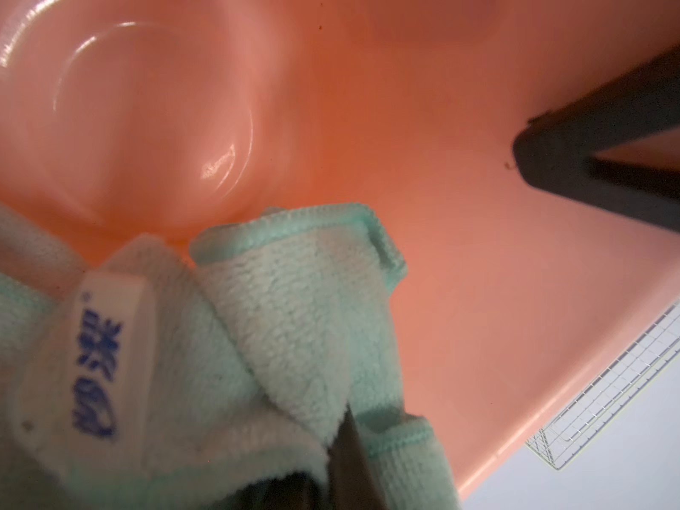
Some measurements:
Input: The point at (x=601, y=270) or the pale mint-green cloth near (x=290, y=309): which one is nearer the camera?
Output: pale mint-green cloth near (x=290, y=309)
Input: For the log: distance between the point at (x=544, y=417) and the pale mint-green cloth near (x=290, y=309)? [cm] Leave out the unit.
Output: 9.6
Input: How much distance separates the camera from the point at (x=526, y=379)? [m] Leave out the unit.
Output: 0.106
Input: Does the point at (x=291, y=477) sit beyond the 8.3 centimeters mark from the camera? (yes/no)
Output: no
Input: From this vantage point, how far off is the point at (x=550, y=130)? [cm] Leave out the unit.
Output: 7.5
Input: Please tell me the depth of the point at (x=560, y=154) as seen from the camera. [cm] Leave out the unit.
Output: 7.7
